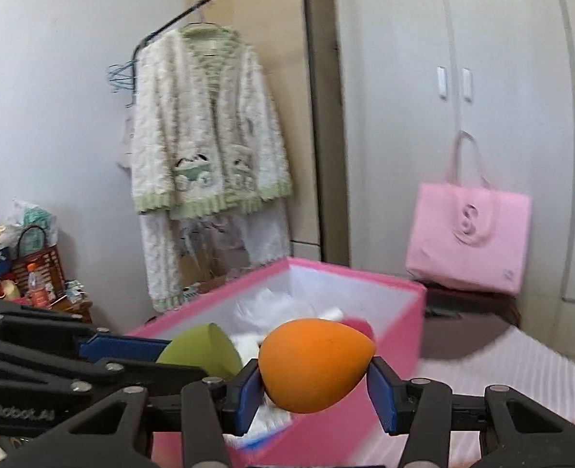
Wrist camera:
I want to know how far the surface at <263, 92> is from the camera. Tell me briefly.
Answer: Close to 119.5 centimeters.
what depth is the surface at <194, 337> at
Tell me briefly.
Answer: It's about 17.5 centimeters away.
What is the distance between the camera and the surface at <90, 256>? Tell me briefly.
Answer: The depth is 143.5 centimeters.
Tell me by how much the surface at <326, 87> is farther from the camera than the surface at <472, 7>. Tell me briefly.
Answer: My estimate is 49.9 centimeters.
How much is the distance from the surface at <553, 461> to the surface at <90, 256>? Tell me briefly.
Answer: About 167.4 centimeters, straight-line.
